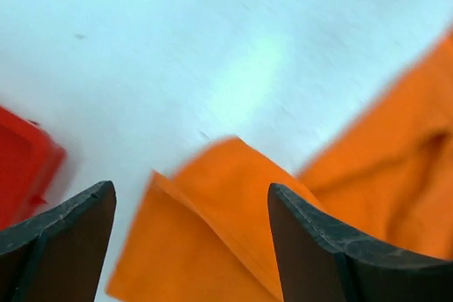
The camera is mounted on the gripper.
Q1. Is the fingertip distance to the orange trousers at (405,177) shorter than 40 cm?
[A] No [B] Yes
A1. B

